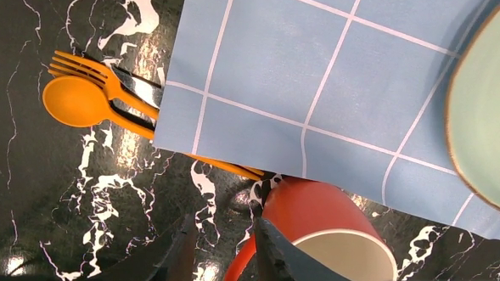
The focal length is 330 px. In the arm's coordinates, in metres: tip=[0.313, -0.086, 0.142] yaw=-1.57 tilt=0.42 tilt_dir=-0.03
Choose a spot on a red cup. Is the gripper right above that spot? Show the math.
Red cup: at (314, 213)
Where the gripper would land: (224, 153)
Error right in the picture ≈ 0.056 m
Error up in the picture ≈ -0.024 m
Picture right, in the arm's axes = (cos(yaw), sin(yaw)) = (cos(-1.57), sin(-1.57)) = (0.001, -1.000)
Picture up, in the arm's axes = (-sin(yaw), cos(yaw)) = (1.000, 0.001)
Move = error right × picture right + error up × picture up = 0.056 × (0.001, -1.000) + (-0.024) × (1.000, 0.001) = (-0.024, -0.056) m
Goal = tip + move = (0.313, -0.086) + (-0.024, -0.056) = (0.289, -0.142) m
Length of the move = √((-0.024)² + (-0.056)²) = 0.061 m
Lined up (within 0.02 m)? 0.061 ≥ 0.02, so no
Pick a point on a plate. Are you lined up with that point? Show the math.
Plate: at (472, 104)
Where the gripper would land: (224, 153)
Error right in the picture ≈ 0.181 m
Error up in the picture ≈ 0.033 m
Picture right, in the arm's axes = (cos(yaw), sin(yaw)) = (cos(-1.57), sin(-1.57)) = (0.001, -1.000)
Picture up, in the arm's axes = (-sin(yaw), cos(yaw)) = (1.000, 0.001)
Move = error right × picture right + error up × picture up = 0.181 × (0.001, -1.000) + 0.033 × (1.000, 0.001) = (0.033, -0.181) m
Goal = tip + move = (0.313, -0.086) + (0.033, -0.181) = (0.346, -0.267) m
Length of the move = √(0.033² + (-0.181)²) = 0.184 m
Lined up (within 0.02 m)? 0.184 ≥ 0.02, so no
